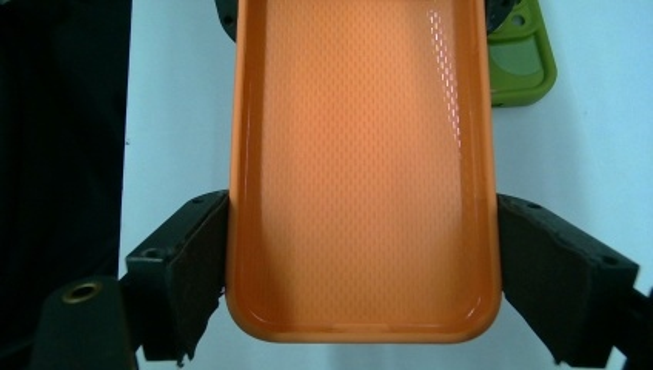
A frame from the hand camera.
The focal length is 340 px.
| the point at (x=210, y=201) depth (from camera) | 82 mm. |
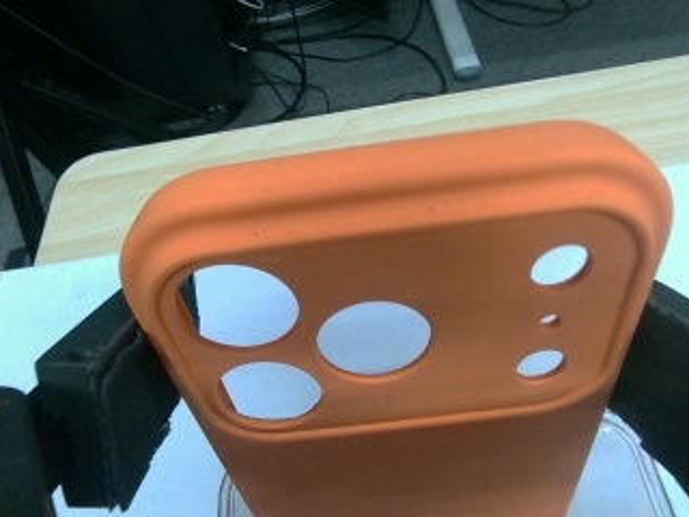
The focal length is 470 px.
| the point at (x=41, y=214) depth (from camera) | 1016 mm. |
